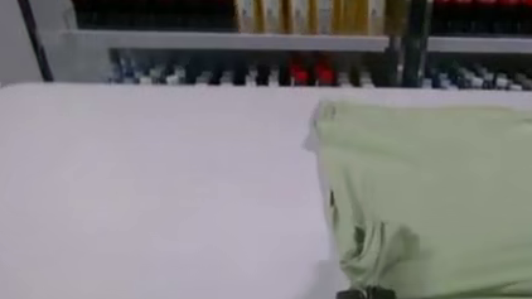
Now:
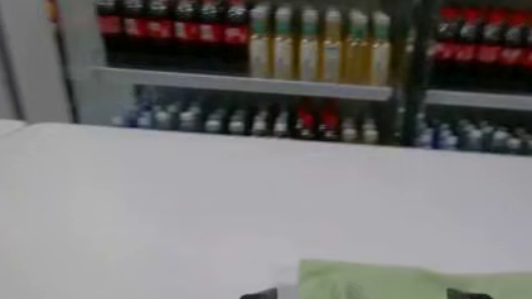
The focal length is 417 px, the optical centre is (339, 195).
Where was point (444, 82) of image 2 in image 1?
[444, 28]
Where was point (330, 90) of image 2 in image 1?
[325, 42]
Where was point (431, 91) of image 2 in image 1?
[431, 38]
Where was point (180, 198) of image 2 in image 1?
[198, 155]
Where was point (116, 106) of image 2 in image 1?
[94, 73]
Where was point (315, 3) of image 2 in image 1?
out of view
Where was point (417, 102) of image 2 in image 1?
[417, 53]
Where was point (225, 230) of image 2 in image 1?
[256, 186]
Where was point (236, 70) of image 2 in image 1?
[221, 26]
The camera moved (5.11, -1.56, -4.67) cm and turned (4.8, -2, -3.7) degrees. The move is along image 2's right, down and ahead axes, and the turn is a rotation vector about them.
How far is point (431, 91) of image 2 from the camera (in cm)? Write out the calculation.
Match in image 1: (431, 38)
Lens distortion: small
With the camera's turn undone = (431, 38) rotated by (-4.8, 2, 3.7) degrees = (452, 82)
Shift in x = 452 - 431 = 21 px
Pixels from centre = 452 - 339 = 113 px
Depth = (focal length * move right - pixels from centre * move ahead) / shift = (417 * 5.11 - 113 * (-4.67)) / 21 = (2130.87 - (-527.71)) / 21 = 2658.58 / 21 = 126.6 cm
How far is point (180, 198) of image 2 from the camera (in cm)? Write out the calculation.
Match in image 1: (198, 155)
Lens distortion: small
With the camera's turn undone = (198, 155) rotated by (-4.8, 2, 3.7) degrees = (216, 182)
Shift in x = 216 - 180 = 36 px
Pixels from centre = 216 - 339 = -123 px
Depth = (focal length * move right - pixels from centre * move ahead) / shift = (417 * 5.11 - (-123) * (-4.67)) / 36 = (2130.87 - 574.41) / 36 = 1556.46 / 36 = 43.2 cm
